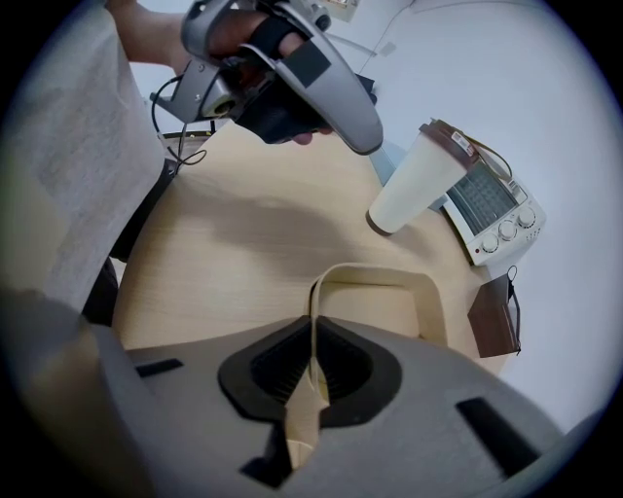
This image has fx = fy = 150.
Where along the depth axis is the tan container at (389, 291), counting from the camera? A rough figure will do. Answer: The estimated depth of the tan container at (389, 291) from the camera is 17 cm.
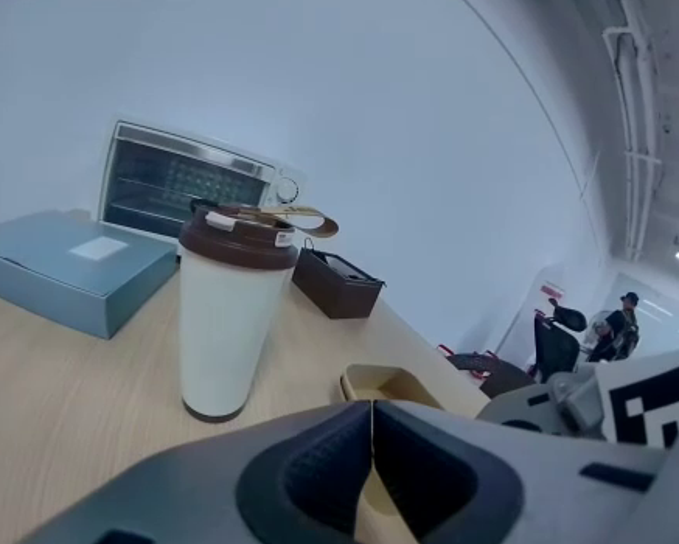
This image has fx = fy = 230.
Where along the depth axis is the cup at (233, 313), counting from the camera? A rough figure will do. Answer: The estimated depth of the cup at (233, 313) from the camera is 16 cm.
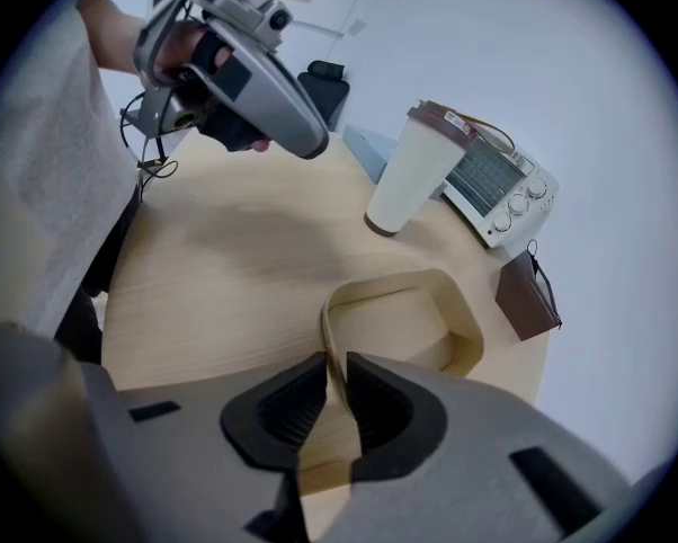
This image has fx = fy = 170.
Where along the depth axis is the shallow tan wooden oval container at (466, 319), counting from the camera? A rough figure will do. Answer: The estimated depth of the shallow tan wooden oval container at (466, 319) from the camera is 16 cm.
